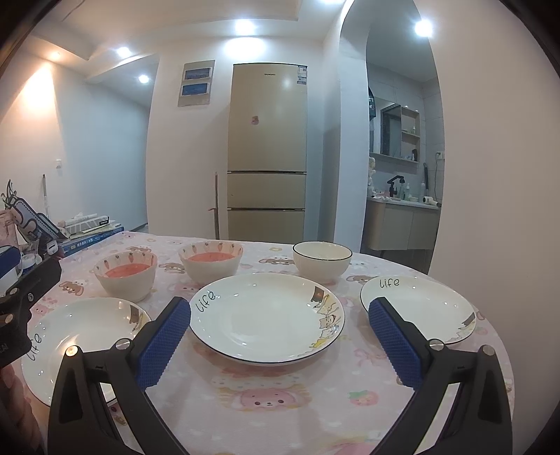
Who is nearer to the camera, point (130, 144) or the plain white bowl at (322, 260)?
The plain white bowl at (322, 260)
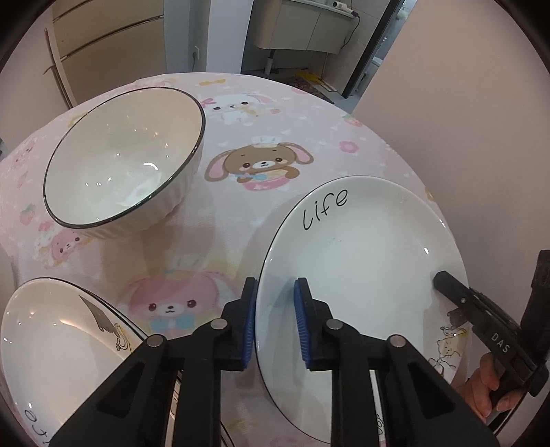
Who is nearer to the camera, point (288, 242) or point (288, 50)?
Point (288, 242)
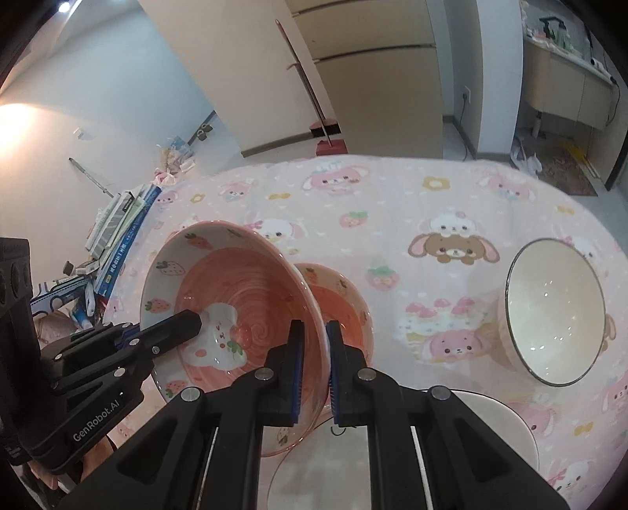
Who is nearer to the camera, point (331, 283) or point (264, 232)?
Point (331, 283)
